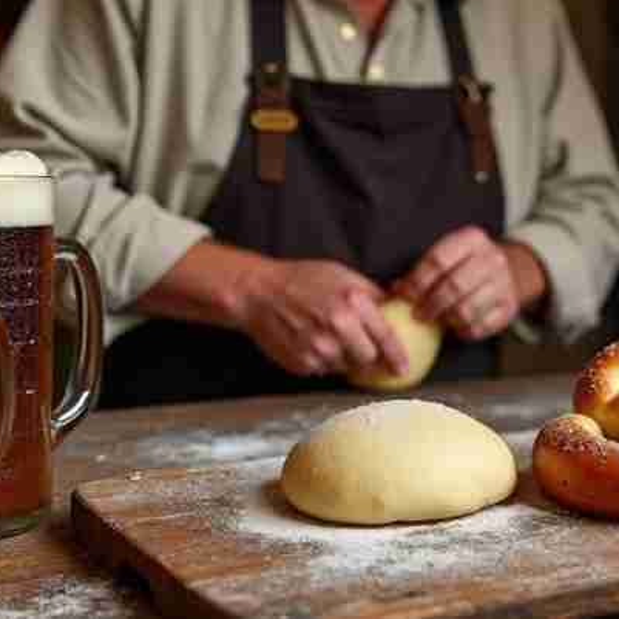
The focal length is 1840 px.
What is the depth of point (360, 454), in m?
0.989
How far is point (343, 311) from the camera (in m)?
1.493
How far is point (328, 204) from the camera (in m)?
1.688
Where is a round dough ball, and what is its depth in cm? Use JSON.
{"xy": [397, 465], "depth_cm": 97.8}
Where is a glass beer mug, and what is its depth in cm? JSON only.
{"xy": [20, 280], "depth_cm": 96.6}
